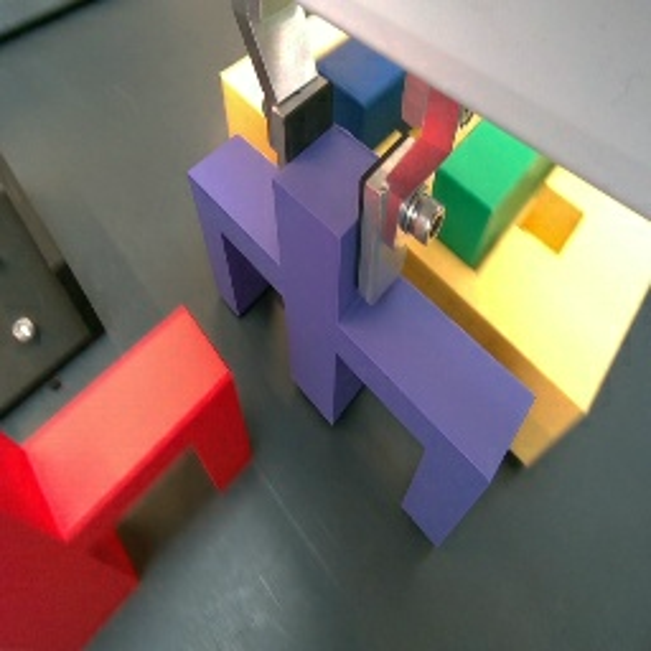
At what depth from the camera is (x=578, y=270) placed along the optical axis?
0.181 metres

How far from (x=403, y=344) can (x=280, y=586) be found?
97 millimetres

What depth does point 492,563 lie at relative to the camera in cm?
17.9

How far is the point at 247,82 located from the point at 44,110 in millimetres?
187

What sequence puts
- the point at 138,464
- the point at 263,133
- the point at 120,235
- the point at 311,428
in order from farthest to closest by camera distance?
1. the point at 120,235
2. the point at 263,133
3. the point at 311,428
4. the point at 138,464

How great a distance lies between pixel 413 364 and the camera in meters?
0.143

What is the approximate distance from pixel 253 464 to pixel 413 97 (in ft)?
0.464

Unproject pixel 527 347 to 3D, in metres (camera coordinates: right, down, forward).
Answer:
(0.087, 0.007, 0.163)

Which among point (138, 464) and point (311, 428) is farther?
point (311, 428)

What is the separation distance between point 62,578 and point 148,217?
180mm

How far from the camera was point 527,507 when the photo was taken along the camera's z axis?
0.189 meters

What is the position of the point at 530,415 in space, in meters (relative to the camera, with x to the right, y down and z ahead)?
(0.094, 0.030, 0.175)

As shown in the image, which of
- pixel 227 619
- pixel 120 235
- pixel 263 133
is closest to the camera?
pixel 227 619

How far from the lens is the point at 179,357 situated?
5.64 inches

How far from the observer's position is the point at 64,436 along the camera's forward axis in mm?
130

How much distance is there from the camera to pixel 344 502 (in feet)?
0.620

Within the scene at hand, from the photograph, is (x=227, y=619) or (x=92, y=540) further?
(x=227, y=619)

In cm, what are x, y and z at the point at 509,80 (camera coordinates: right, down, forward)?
(3.1, -3.0, 6.3)

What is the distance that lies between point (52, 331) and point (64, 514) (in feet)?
0.415

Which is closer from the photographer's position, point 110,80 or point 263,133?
point 263,133

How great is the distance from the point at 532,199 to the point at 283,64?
148 mm

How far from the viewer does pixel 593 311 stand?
17.1 cm

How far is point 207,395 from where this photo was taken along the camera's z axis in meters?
0.138
